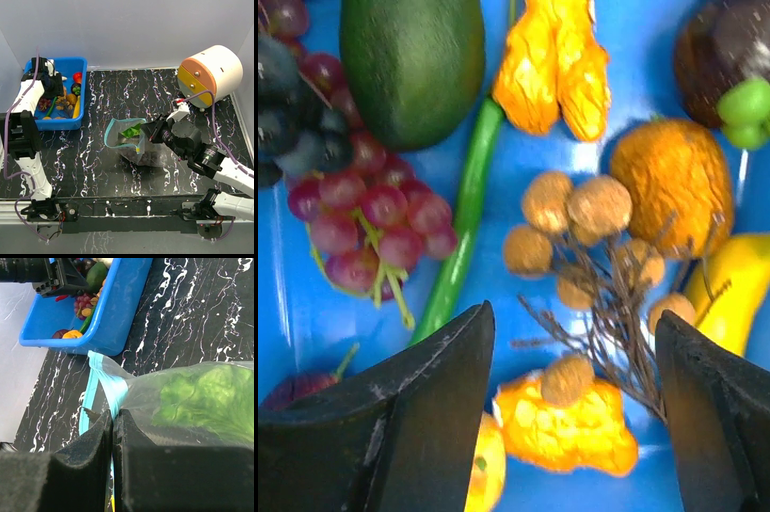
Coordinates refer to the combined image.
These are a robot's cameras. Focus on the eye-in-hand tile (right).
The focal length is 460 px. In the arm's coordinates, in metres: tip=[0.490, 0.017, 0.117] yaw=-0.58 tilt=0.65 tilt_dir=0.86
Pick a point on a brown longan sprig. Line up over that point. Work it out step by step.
Brown longan sprig: pixel (604, 267)
Spot straight below the gripper: (562, 272)
Offset right in the picture ≈ 0.020 m
Offset up in the picture ≈ 0.001 m
Picture right, in the arm's axes = (cos(yaw), sin(yaw)) = (cos(-0.58), sin(-0.58)) = (0.836, -0.548)
Picture up, in the arm's axes = (-sin(yaw), cos(yaw)) = (0.548, 0.836)
Move = offset right · picture right + offset up · picture up = 0.020 · (0.836, -0.548) + 0.001 · (0.548, 0.836) = (0.017, -0.010) m
New position = tip + move = (0.490, 0.017) + (0.017, -0.010) = (0.507, 0.007) m
Distance to move = √(0.017² + (-0.010)²) = 0.01972 m
Lined up before the move (within 0.02 m)? 0.01972 < 0.02, so yes
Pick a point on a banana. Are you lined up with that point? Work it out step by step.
Banana: pixel (742, 272)
Spot straight below the gripper: (562, 272)
Offset right in the picture ≈ 0.083 m
Offset up in the picture ≈ -0.002 m
Picture right, in the arm's axes = (cos(yaw), sin(yaw)) = (cos(-0.58), sin(-0.58)) = (0.836, -0.548)
Picture up, in the arm's axes = (-sin(yaw), cos(yaw)) = (0.548, 0.836)
Move = offset right · picture right + offset up · picture up = 0.083 · (0.836, -0.548) + (-0.002) · (0.548, 0.836) = (0.068, -0.047) m
New position = tip + move = (0.490, 0.017) + (0.068, -0.047) = (0.558, -0.030) m
Distance to move = √(0.068² + (-0.047)²) = 0.083 m
Lined up (within 0.02 m)? 0.083 ≥ 0.02, so no
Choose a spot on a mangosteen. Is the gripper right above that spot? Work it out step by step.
Mangosteen: pixel (747, 53)
Spot straight below the gripper: (562, 272)
Offset right in the picture ≈ 0.069 m
Offset up in the picture ≈ 0.087 m
Picture right, in the arm's axes = (cos(yaw), sin(yaw)) = (cos(-0.58), sin(-0.58)) = (0.836, -0.548)
Picture up, in the arm's axes = (-sin(yaw), cos(yaw)) = (0.548, 0.836)
Move = offset right · picture right + offset up · picture up = 0.069 · (0.836, -0.548) + 0.087 · (0.548, 0.836) = (0.105, 0.035) m
New position = tip + move = (0.490, 0.017) + (0.105, 0.035) = (0.595, 0.052) m
Distance to move = √(0.105² + 0.035²) = 0.111 m
Lined up (within 0.02 m)? 0.111 ≥ 0.02, so no
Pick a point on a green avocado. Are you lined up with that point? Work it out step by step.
Green avocado: pixel (412, 65)
Spot straight below the gripper: (562, 272)
Offset right in the picture ≈ -0.055 m
Offset up in the picture ≈ 0.084 m
Picture right, in the arm's axes = (cos(yaw), sin(yaw)) = (cos(-0.58), sin(-0.58)) = (0.836, -0.548)
Picture up, in the arm's axes = (-sin(yaw), cos(yaw)) = (0.548, 0.836)
Move = offset right · picture right + offset up · picture up = -0.055 · (0.836, -0.548) + 0.084 · (0.548, 0.836) = (0.000, 0.100) m
New position = tip + move = (0.490, 0.017) + (0.000, 0.100) = (0.490, 0.117) m
Distance to move = √(0.000² + 0.100²) = 0.100 m
Lined up (within 0.02 m)? 0.100 ≥ 0.02, so no
